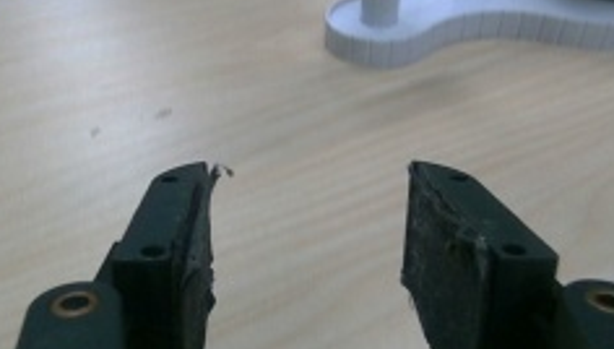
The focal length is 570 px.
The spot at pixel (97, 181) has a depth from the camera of 23 cm.
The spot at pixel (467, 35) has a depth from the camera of 31 cm.
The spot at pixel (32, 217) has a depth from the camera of 22 cm.
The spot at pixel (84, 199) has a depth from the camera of 23 cm.
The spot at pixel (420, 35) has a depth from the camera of 29 cm.
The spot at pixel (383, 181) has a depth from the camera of 23 cm.
